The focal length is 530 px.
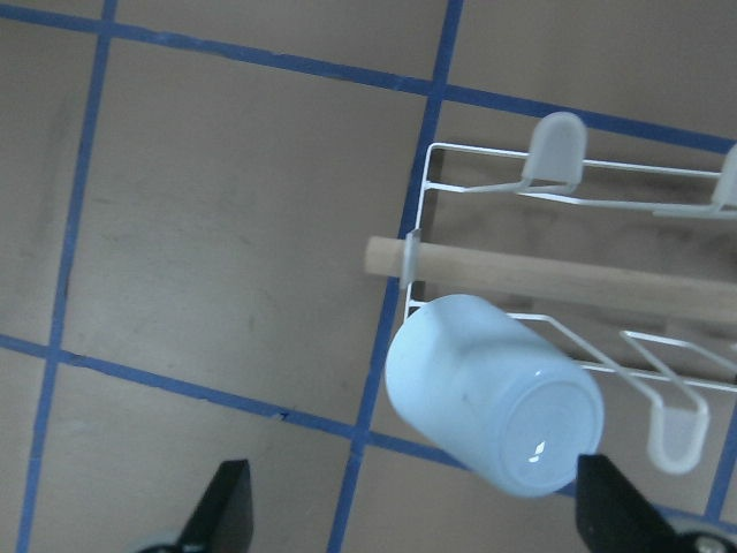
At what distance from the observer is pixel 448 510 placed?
37.4 cm

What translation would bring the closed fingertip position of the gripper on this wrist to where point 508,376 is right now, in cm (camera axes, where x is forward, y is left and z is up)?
(4.7, -4.1, 2.0)

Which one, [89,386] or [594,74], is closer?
[594,74]

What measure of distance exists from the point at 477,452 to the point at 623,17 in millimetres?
288

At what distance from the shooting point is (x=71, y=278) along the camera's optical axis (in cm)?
39.6

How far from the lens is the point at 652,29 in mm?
334

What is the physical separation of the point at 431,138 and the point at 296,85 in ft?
0.326

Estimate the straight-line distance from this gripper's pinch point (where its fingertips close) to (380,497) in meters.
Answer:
0.241

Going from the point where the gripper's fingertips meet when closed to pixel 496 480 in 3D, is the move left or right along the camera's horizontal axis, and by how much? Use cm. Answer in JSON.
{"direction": "right", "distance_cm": 3.7}

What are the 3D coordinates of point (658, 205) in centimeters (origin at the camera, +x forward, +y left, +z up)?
(34.2, -18.2, 4.3)

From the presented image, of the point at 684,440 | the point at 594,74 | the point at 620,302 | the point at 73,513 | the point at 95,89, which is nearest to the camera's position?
the point at 620,302

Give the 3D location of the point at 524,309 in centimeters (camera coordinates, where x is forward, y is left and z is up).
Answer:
(35.6, -10.0, -2.4)

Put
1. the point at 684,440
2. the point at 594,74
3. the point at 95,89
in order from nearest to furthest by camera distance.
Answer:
1. the point at 684,440
2. the point at 594,74
3. the point at 95,89

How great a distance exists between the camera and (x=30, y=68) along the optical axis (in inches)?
15.24

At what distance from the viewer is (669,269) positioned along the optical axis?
345 mm

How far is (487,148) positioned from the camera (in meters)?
0.351

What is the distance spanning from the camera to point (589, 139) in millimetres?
343

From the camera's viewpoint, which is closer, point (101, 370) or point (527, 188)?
point (527, 188)

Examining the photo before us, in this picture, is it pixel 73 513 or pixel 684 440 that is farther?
pixel 73 513

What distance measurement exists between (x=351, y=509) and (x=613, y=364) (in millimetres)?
208

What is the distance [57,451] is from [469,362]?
0.353 metres

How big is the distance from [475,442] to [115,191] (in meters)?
0.314

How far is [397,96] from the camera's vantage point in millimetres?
356

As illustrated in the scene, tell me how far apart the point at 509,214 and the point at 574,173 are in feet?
0.508

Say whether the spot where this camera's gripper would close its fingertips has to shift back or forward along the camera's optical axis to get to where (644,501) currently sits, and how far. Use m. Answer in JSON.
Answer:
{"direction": "back", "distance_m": 0.040}

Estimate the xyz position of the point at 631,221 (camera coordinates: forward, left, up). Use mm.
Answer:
(345, -166, 33)

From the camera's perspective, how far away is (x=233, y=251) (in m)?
0.379
